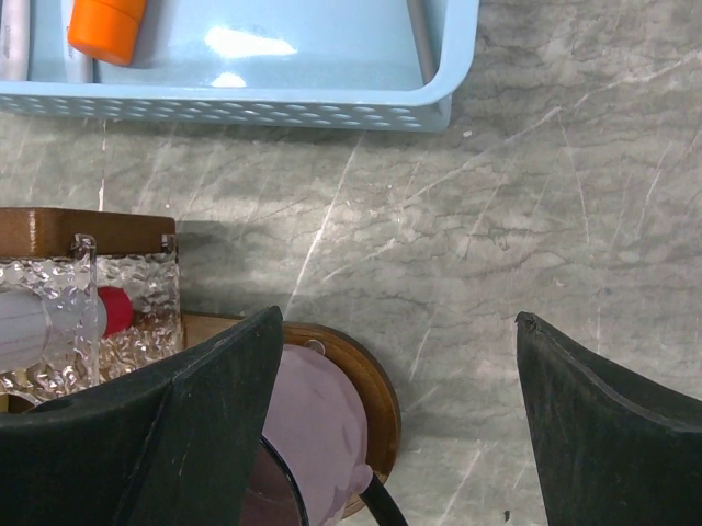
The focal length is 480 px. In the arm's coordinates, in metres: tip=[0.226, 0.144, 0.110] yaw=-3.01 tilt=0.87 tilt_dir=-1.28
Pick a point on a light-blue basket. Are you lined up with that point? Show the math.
Light-blue basket: at (319, 59)
Spot straight below the gripper: (440, 293)
Offset right in the picture ~ -0.064 m
Offset up in the picture ~ 0.124 m
Picture right, in the arm's axes = (cos(yaw), sin(yaw)) = (cos(-3.01), sin(-3.01)) = (-0.991, -0.131)
Picture up, in the arm's axes = (-sin(yaw), cos(yaw)) = (0.131, -0.991)
Move = offset right * picture right + offset up * picture up = -0.064 * (-0.991, -0.131) + 0.124 * (0.131, -0.991) = (0.080, -0.114) m
Goal = tip + move = (0.226, 0.144) + (0.080, -0.114) = (0.306, 0.030) m
Distance to move = sqrt(0.080**2 + (-0.114)**2) = 0.139 m
Lined up (within 0.02 m)? 0.139 >= 0.02, so no
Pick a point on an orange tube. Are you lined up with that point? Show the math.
Orange tube: at (93, 33)
Spot straight below the gripper: (440, 293)
Offset right in the picture ~ -0.174 m
Offset up in the picture ~ 0.133 m
Picture right, in the arm's axes = (cos(yaw), sin(yaw)) = (cos(-3.01), sin(-3.01)) = (-0.991, -0.131)
Picture up, in the arm's axes = (-sin(yaw), cos(yaw)) = (0.131, -0.991)
Move = offset right * picture right + offset up * picture up = -0.174 * (-0.991, -0.131) + 0.133 * (0.131, -0.991) = (0.190, -0.109) m
Goal = tip + move = (0.226, 0.144) + (0.190, -0.109) = (0.416, 0.035) m
Distance to move = sqrt(0.190**2 + (-0.109)**2) = 0.219 m
Lined up (within 0.02 m)? 0.219 >= 0.02, so no
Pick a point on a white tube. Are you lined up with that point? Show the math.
White tube: at (78, 63)
Spot straight below the gripper: (440, 293)
Offset right in the picture ~ -0.203 m
Offset up in the picture ~ 0.128 m
Picture right, in the arm's axes = (cos(yaw), sin(yaw)) = (cos(-3.01), sin(-3.01)) = (-0.991, -0.131)
Picture up, in the arm's axes = (-sin(yaw), cos(yaw)) = (0.131, -0.991)
Move = offset right * picture right + offset up * picture up = -0.203 * (-0.991, -0.131) + 0.128 * (0.131, -0.991) = (0.218, -0.100) m
Goal = tip + move = (0.226, 0.144) + (0.218, -0.100) = (0.444, 0.044) m
Distance to move = sqrt(0.218**2 + (-0.100)**2) = 0.240 m
Lined up (within 0.02 m)? 0.240 >= 0.02, so no
